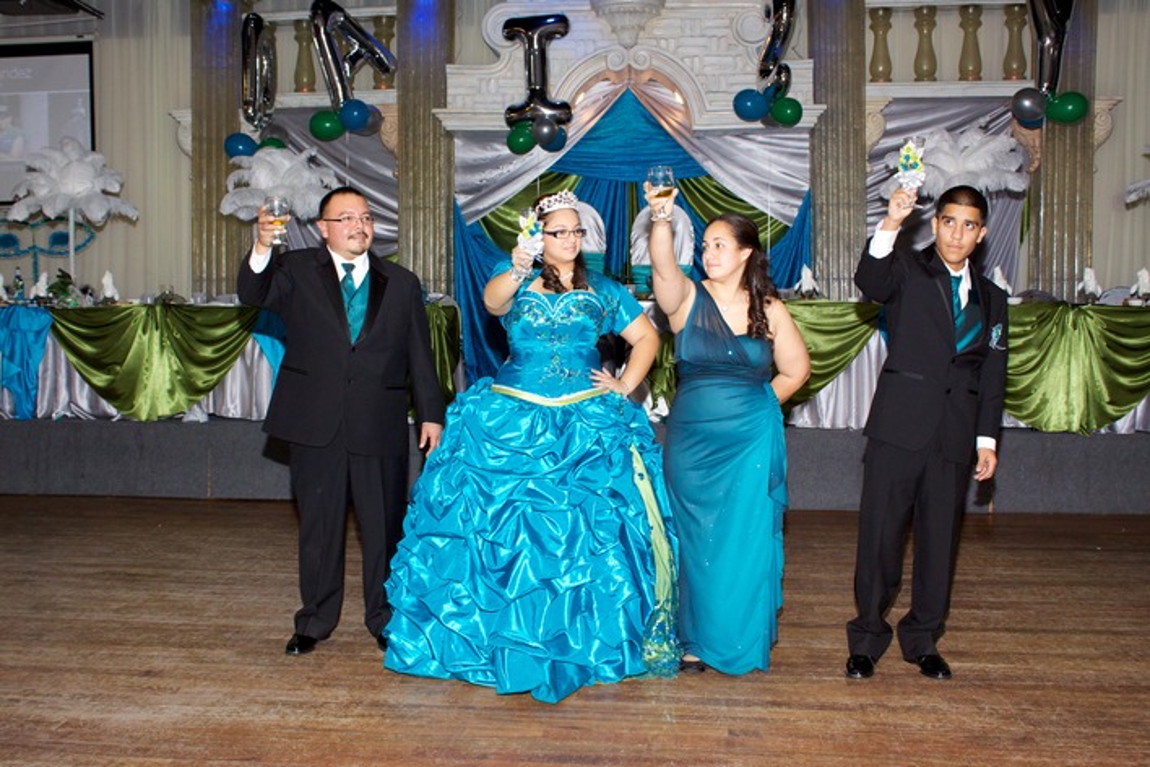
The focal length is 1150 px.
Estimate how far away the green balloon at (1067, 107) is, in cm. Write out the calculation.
Edge pixels: (1046, 108), (1090, 107)
True size ~ 33.7 cm
Apparent size = sqrt((1090 - 1046)**2 + (108 - 107)**2) = 44 px
Depth = focal length * true size / apparent size = 1150 * 33.7 / 44 = 880.8 cm
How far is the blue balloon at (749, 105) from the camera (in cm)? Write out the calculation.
Edge pixels: (732, 105), (771, 105)
True size ~ 29.6 cm
Apparent size = 771 - 732 = 39 px
Depth = focal length * true size / apparent size = 1150 * 29.6 / 39 = 872.8 cm
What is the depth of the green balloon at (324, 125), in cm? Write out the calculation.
Edge pixels: (308, 129), (345, 130)
True size ~ 29.6 cm
Apparent size = sqrt((345 - 308)**2 + (130 - 129)**2) = 37 px
Depth = focal length * true size / apparent size = 1150 * 29.6 / 37 = 920.0 cm
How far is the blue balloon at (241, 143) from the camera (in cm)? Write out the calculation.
Edge pixels: (223, 145), (259, 145)
True size ~ 30.1 cm
Apparent size = 259 - 223 = 36 px
Depth = focal length * true size / apparent size = 1150 * 30.1 / 36 = 961.5 cm
